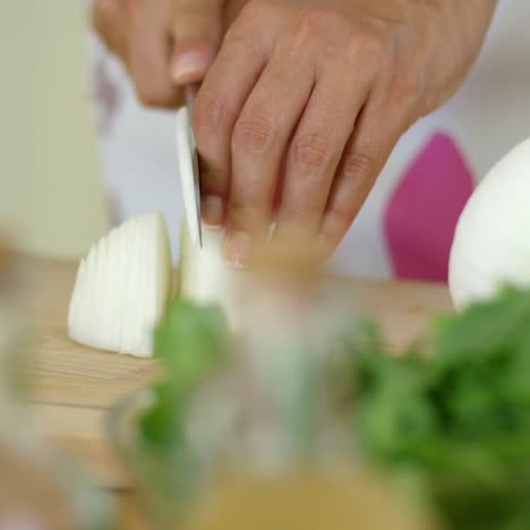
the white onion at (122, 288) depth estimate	64cm
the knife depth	63cm
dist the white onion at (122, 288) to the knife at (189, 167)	6cm
